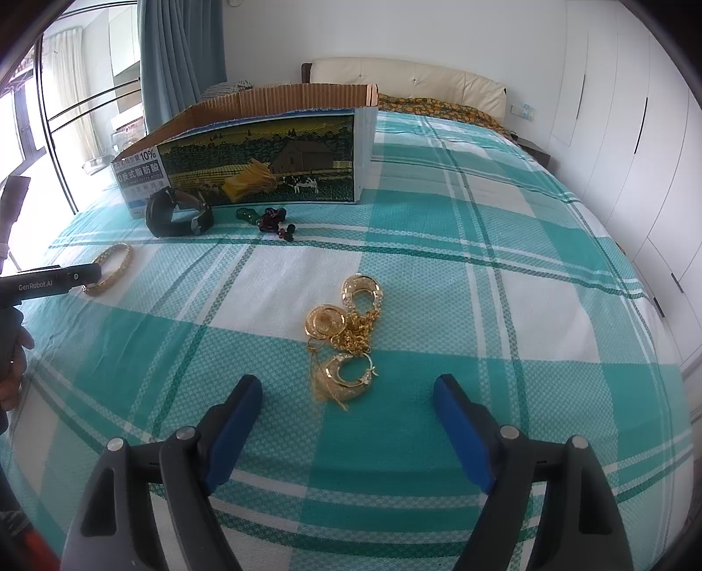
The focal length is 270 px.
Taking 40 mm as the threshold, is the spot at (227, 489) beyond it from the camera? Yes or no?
Yes
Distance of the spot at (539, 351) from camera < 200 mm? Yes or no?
Yes
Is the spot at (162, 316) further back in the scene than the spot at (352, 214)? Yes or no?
No
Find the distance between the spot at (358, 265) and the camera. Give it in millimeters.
173 mm
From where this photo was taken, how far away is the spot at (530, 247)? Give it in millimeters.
191 mm
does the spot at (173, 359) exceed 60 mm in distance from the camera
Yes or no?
Yes
